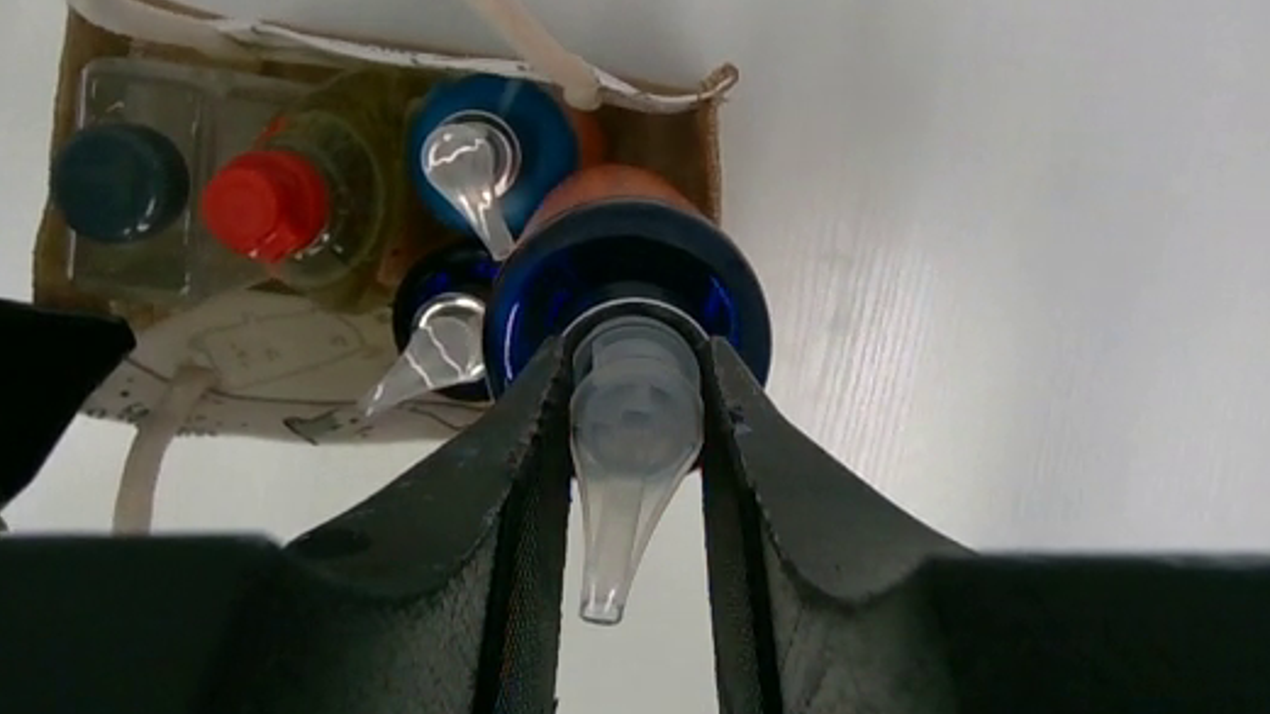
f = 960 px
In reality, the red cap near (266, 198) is 3.2 cm wide.
